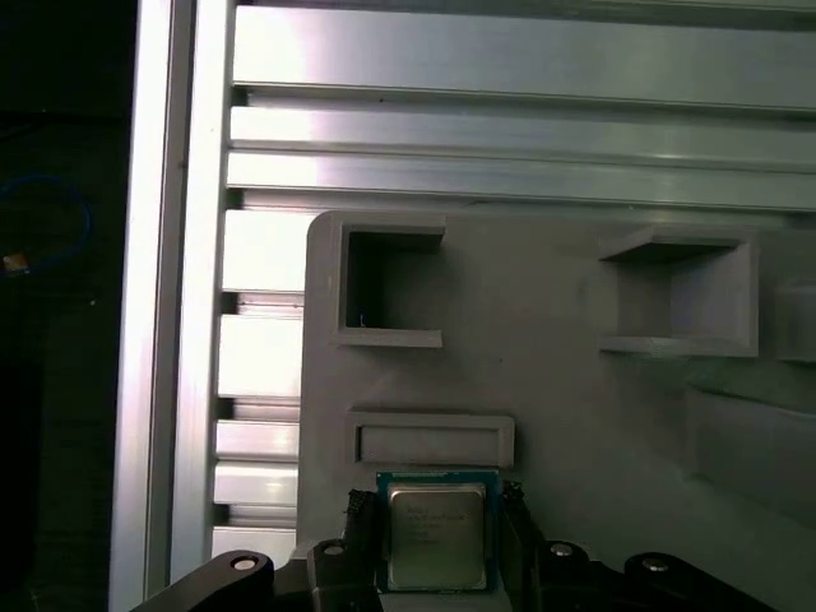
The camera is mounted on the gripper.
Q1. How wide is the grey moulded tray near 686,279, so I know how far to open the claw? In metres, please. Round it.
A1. The grey moulded tray near 686,279: about 0.05 metres.

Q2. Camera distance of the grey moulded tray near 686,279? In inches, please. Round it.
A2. About 7 inches.

